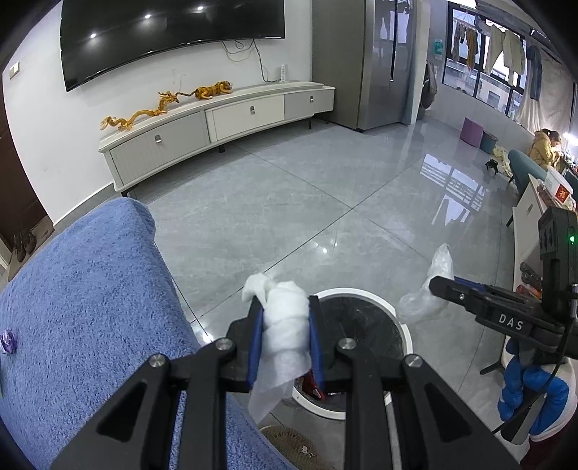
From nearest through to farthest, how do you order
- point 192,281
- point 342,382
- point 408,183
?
1. point 342,382
2. point 192,281
3. point 408,183

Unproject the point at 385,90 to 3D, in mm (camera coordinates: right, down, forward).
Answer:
(921, -1419, 1549)

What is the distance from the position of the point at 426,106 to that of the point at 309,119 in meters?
2.202

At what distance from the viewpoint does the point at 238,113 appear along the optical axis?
1.218 metres

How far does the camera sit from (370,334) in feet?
1.447

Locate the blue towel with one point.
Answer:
(90, 307)

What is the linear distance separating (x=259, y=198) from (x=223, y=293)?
521mm

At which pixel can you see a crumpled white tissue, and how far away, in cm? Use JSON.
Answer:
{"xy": [285, 321], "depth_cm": 9.8}

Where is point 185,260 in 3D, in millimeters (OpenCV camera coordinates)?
(-394, 67, 801)

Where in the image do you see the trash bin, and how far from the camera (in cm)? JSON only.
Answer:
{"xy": [365, 295], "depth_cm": 41.2}

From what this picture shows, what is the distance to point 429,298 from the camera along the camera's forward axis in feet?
0.532

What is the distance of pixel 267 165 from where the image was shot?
50.51 inches

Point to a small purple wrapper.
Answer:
(8, 342)

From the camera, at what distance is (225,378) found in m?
0.066

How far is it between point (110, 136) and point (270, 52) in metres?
1.330

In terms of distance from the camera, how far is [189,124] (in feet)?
3.415

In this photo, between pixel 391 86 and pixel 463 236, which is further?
pixel 391 86

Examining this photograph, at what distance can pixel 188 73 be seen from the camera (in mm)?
1020

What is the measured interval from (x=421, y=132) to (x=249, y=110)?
2.017m

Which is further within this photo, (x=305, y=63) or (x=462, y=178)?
(x=305, y=63)

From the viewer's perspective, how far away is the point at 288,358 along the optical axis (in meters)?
0.095
